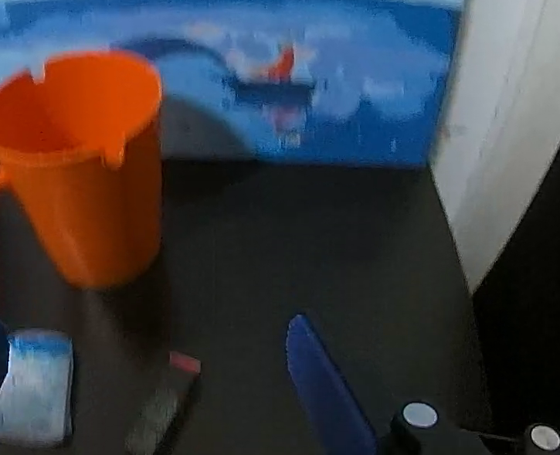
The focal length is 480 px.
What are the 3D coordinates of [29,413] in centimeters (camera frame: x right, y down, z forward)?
(-15.6, 12.6, 26.4)

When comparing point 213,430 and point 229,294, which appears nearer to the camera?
point 213,430

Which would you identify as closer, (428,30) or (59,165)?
(59,165)

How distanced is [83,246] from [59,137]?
3.86 inches

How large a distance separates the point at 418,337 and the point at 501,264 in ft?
0.66

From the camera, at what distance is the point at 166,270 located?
366mm

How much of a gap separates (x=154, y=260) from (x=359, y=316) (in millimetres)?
167

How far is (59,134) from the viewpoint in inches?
13.24

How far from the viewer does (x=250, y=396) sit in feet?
1.01

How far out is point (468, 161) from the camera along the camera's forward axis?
20.85 inches

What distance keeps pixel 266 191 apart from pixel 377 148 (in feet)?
0.38

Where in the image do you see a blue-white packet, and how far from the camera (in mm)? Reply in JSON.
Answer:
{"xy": [32, 395], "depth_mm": 273}

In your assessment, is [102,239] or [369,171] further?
[369,171]

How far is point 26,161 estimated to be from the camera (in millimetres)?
232

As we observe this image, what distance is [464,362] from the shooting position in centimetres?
34.0

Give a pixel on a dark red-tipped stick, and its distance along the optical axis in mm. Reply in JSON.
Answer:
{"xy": [165, 407], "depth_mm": 275}

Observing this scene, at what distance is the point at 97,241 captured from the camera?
301mm

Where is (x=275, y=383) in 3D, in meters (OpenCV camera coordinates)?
(0.001, 0.106, 0.317)

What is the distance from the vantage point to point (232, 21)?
1.165 feet
